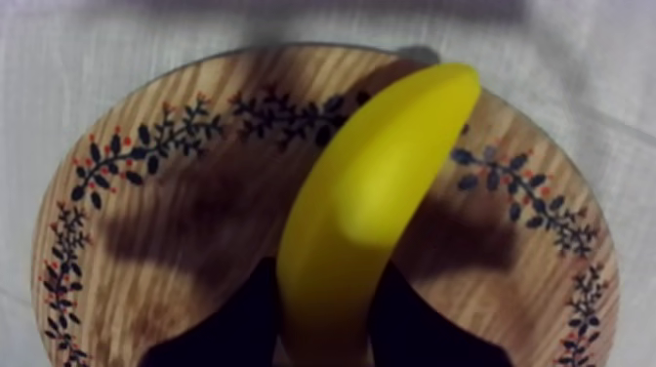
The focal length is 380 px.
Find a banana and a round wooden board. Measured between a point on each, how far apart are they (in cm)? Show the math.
Banana: at (377, 167), depth ~ 9.1 cm
Round wooden board: at (160, 224), depth ~ 13.6 cm
Gap across the image ~ 8.1 cm
Depth gap = 13.6 - 9.1 = 4.5 cm
Distance = sqrt(gap across the image**2 + depth gap**2) = sqrt(8.1**2 + 4.5**2) = 9.3 cm
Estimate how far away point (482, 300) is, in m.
0.145
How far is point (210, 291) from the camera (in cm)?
14.9
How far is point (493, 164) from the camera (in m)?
0.124
